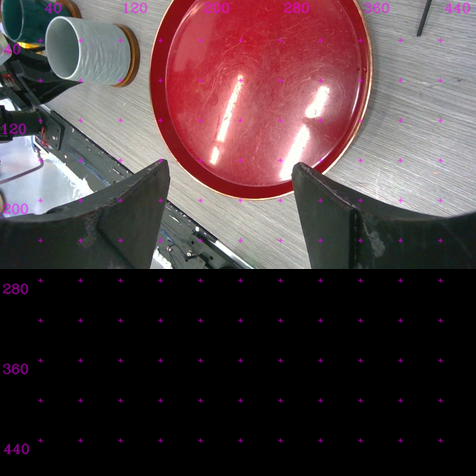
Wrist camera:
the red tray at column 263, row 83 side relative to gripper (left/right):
Right
